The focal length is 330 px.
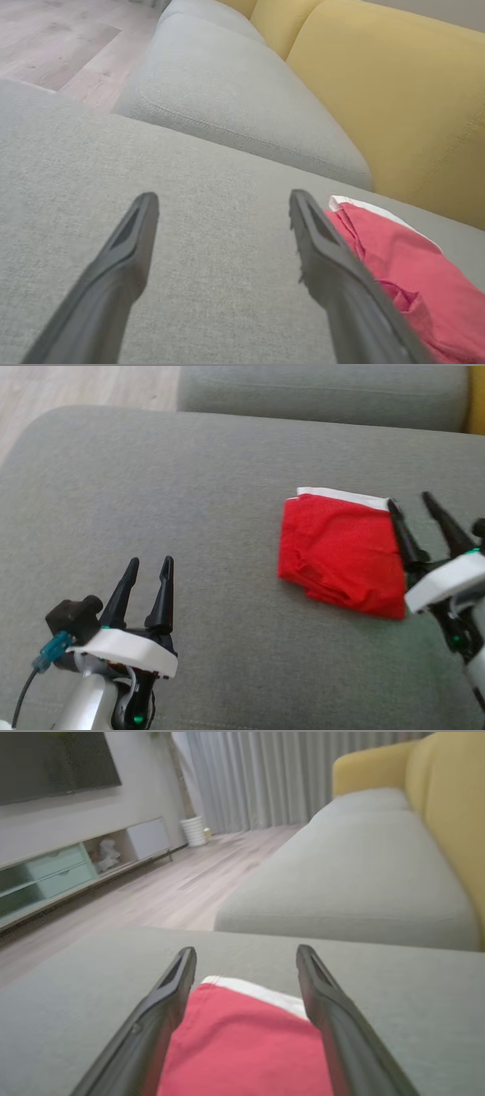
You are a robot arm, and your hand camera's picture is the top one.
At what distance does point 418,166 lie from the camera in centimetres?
70.9

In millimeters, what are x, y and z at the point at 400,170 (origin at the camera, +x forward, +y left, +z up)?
(744, -342, 25)

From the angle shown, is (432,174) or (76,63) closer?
(432,174)

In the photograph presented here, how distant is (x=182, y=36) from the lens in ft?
3.227

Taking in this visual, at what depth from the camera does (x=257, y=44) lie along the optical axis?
1.434 metres

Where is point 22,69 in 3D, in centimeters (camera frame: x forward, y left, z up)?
(118.2, 82.8, 42.4)

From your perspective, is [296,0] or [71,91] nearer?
[71,91]

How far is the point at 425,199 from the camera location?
0.715m

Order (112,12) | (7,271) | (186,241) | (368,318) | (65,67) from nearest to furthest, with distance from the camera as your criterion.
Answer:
1. (368,318)
2. (7,271)
3. (186,241)
4. (65,67)
5. (112,12)

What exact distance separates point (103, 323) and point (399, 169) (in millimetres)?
776

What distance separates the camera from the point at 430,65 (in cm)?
74.7

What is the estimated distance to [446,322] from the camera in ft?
0.835

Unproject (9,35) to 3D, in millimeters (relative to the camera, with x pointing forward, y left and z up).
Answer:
(1383, 1038, 657)

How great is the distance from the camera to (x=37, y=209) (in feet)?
0.766

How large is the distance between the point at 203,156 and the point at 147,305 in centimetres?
22.4

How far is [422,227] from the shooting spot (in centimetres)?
48.9

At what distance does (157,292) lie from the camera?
0.221 m

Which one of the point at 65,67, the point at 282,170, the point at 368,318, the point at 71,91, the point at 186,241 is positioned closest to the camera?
the point at 368,318

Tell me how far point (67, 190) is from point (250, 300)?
0.168 m

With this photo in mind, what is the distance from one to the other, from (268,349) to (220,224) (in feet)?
0.368

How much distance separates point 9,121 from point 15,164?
7.8 cm

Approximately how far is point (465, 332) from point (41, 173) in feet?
1.153

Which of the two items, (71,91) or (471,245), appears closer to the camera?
(471,245)
